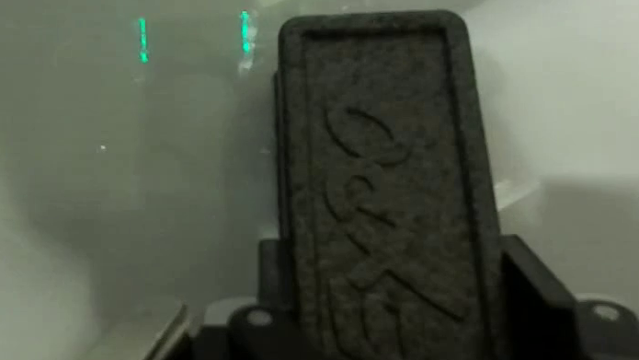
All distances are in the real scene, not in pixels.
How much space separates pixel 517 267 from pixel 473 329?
0.018m

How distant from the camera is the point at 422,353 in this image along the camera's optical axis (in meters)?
0.140

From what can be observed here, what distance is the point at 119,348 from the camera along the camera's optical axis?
0.108m

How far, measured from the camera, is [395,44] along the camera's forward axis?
0.567ft

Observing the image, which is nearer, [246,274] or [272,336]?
[272,336]

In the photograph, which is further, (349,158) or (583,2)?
(583,2)

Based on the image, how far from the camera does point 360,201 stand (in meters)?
0.155

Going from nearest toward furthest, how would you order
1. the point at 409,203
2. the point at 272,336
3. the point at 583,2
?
the point at 272,336, the point at 409,203, the point at 583,2

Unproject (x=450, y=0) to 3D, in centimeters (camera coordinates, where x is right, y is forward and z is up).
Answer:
(4.2, 22.3, 5.7)

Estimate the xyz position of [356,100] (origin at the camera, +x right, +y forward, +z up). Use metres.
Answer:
(0.009, 0.165, 0.019)

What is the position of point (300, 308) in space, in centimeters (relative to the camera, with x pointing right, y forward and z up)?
(-0.4, 14.2, -2.7)

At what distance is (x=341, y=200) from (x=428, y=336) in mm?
35

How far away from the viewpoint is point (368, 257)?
0.149m

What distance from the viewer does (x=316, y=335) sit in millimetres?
140

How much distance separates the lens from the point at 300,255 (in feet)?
0.478

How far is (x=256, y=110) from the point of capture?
197 mm

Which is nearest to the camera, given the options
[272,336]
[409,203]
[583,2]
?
[272,336]

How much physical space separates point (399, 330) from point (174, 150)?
0.088m

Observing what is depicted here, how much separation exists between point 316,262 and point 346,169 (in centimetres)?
2.4

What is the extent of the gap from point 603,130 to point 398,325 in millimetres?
107

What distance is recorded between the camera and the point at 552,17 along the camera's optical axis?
0.734ft

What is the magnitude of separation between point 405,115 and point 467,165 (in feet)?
0.063
